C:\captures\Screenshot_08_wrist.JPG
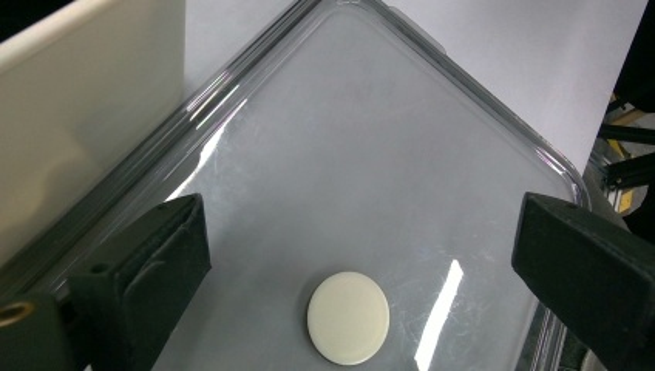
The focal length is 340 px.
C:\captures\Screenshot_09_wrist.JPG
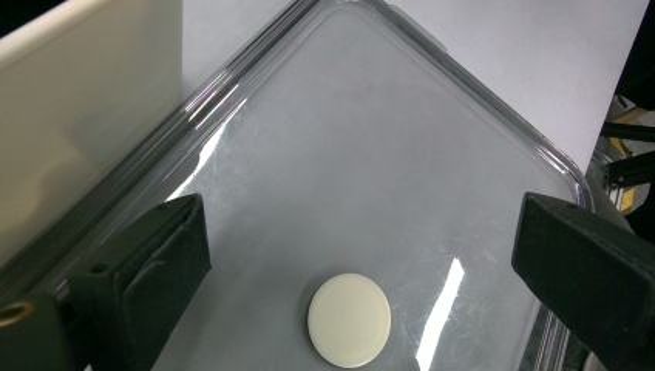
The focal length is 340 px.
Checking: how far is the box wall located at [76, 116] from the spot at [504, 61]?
It comes to 227 millimeters.
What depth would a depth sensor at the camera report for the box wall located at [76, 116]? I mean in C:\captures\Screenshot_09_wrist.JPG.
Approximately 80 millimeters.
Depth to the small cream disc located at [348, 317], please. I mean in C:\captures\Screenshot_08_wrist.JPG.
That's 133 millimeters.
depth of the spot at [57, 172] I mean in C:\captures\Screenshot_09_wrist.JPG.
I'd say 91 millimeters.
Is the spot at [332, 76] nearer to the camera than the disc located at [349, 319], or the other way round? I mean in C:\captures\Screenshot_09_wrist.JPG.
the disc located at [349, 319]
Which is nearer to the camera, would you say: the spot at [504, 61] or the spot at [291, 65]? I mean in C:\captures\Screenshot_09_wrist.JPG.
The spot at [291, 65] is in front.
